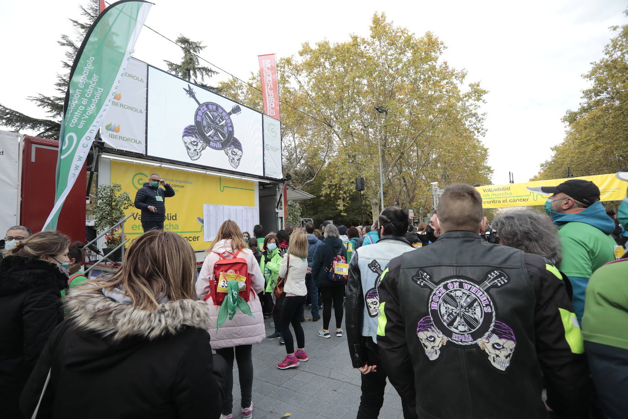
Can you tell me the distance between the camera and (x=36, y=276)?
6.86 feet

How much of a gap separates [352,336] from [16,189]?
5.59 m

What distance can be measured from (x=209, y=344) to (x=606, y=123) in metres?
24.6

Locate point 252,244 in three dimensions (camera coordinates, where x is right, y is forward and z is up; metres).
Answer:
(-1.34, 6.94, -0.77)

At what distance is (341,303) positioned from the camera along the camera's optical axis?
5.62m

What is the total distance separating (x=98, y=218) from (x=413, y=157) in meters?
24.6

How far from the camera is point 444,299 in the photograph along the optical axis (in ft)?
5.04

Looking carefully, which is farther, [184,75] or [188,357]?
[184,75]

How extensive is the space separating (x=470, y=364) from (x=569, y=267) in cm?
125

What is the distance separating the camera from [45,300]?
2062mm

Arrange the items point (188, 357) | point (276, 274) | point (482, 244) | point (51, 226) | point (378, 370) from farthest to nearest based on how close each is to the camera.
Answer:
point (276, 274) → point (51, 226) → point (378, 370) → point (482, 244) → point (188, 357)

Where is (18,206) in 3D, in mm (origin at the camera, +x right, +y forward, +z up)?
(-4592, 4910, 46)

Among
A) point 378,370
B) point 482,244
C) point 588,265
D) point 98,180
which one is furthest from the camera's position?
point 98,180

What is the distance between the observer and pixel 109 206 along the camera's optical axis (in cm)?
652

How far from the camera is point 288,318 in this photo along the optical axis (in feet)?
14.5

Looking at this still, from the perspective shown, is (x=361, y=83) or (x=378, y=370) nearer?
(x=378, y=370)

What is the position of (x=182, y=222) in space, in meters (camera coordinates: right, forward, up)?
(-3.78, 9.08, -0.39)

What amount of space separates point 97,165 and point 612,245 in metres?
8.85

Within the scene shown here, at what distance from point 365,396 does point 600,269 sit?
1965mm

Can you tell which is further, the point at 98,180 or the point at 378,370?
the point at 98,180

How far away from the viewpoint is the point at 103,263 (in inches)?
240

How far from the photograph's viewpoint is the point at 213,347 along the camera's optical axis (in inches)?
122

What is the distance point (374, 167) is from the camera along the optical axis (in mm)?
24312
